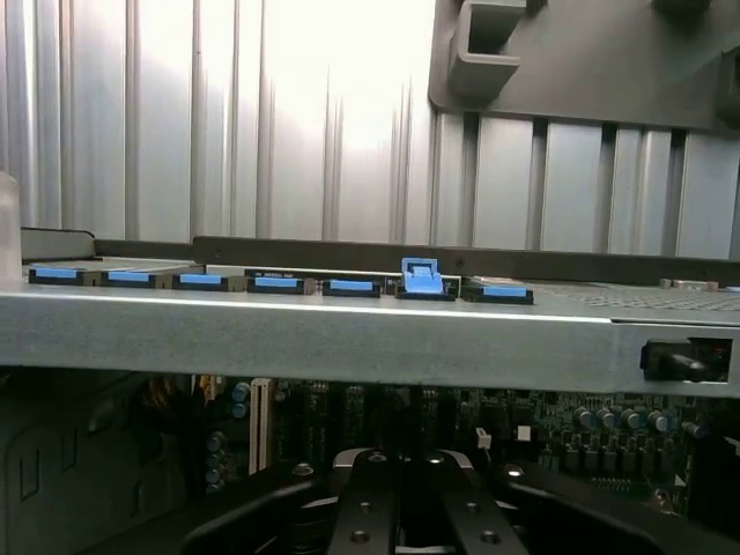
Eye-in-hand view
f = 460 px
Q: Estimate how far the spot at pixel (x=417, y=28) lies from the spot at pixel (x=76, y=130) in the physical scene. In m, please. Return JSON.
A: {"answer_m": 0.208}
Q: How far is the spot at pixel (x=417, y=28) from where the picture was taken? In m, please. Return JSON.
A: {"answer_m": 0.257}
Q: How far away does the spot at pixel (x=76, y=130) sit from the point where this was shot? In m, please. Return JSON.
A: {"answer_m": 0.267}
